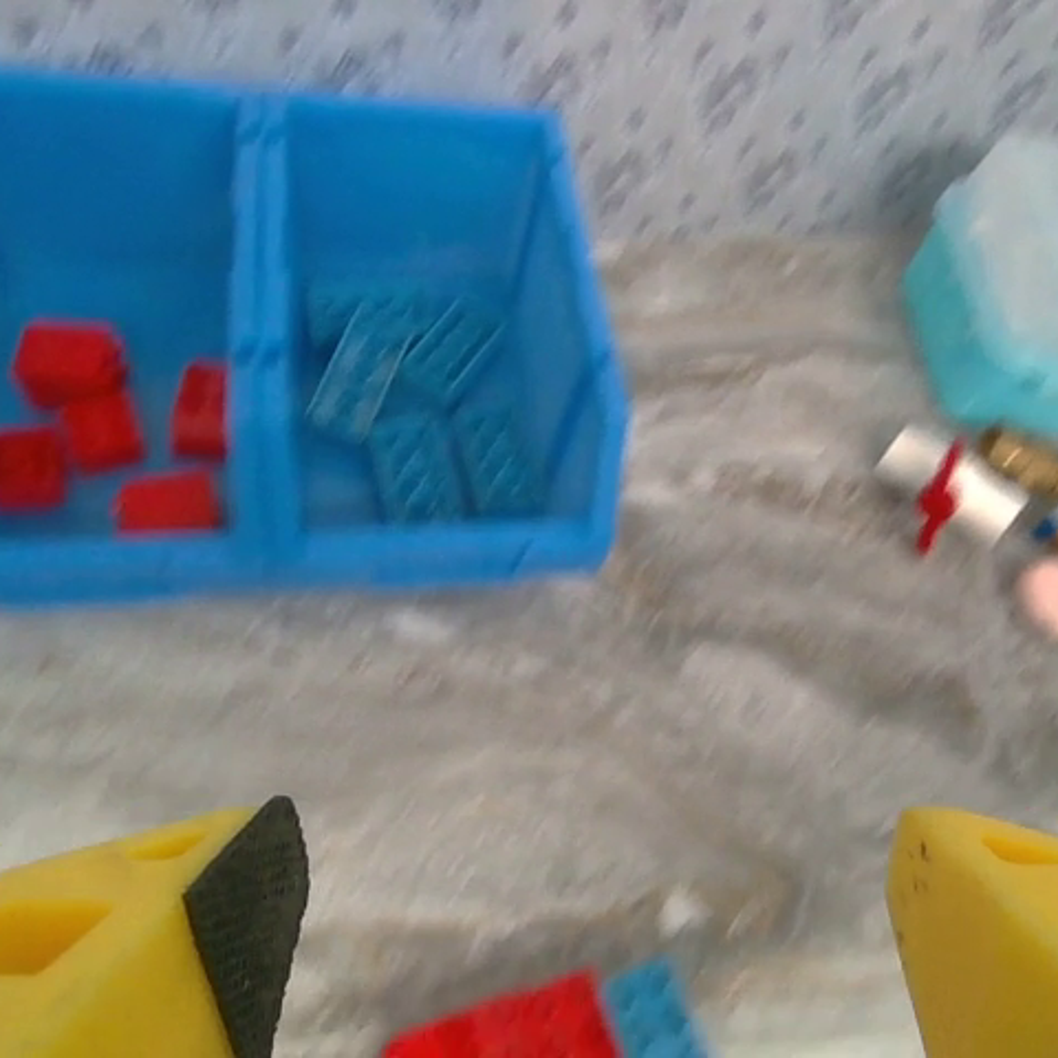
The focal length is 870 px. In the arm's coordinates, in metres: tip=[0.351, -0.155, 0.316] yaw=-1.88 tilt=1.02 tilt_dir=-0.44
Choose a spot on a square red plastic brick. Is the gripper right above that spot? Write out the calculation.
Square red plastic brick: at (69, 362)
Spot straight below the gripper: (437, 1008)
Error right in the picture ≈ -0.204 m
Error up in the picture ≈ 0.268 m
Picture right, in the arm's axes = (cos(yaw), sin(yaw)) = (cos(-1.88), sin(-1.88)) = (-0.304, -0.953)
Picture up, in the arm's axes = (-sin(yaw), cos(yaw)) = (0.953, -0.304)
Move = error right × picture right + error up × picture up = -0.204 × (-0.304, -0.953) + 0.268 × (0.953, -0.304) = (0.317, 0.113) m
Target = tip + move = (0.351, -0.155) + (0.317, 0.113) = (0.668, -0.042) m
Distance to move = √(0.317² + 0.113²) = 0.337 m
Lined up (within 0.02 m)? 0.337 ≥ 0.02, so no
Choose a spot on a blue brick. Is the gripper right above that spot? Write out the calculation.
Blue brick: at (646, 1003)
Spot straight below the gripper: (437, 1008)
Error right in the picture ≈ 0.082 m
Error up in the picture ≈ 0.002 m
Picture right, in the arm's axes = (cos(yaw), sin(yaw)) = (cos(-1.88), sin(-1.88)) = (-0.304, -0.953)
Picture up, in the arm's axes = (-sin(yaw), cos(yaw)) = (0.953, -0.304)
Move = error right × picture right + error up × picture up = 0.082 × (-0.304, -0.953) + 0.002 × (0.953, -0.304) = (-0.023, -0.079) m
Target = tip + move = (0.351, -0.155) + (-0.023, -0.079) = (0.328, -0.234) m
Distance to move = √((-0.023)² + (-0.079)²) = 0.082 m
Lined up (within 0.02 m)? 0.082 ≥ 0.02, so no
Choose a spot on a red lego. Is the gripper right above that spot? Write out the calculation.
Red lego: at (197, 424)
Spot straight below the gripper: (437, 1008)
Error right in the picture ≈ -0.143 m
Error up in the picture ≈ 0.251 m
Picture right, in the arm's axes = (cos(yaw), sin(yaw)) = (cos(-1.88), sin(-1.88)) = (-0.304, -0.953)
Picture up, in the arm's axes = (-sin(yaw), cos(yaw)) = (0.953, -0.304)
Move = error right × picture right + error up × picture up = -0.143 × (-0.304, -0.953) + 0.251 × (0.953, -0.304) = (0.283, 0.060) m
Target = tip + move = (0.351, -0.155) + (0.283, 0.060) = (0.634, -0.095) m
Distance to move = √(0.283² + 0.060²) = 0.289 m
Lined up (within 0.02 m)? 0.289 ≥ 0.02, so no
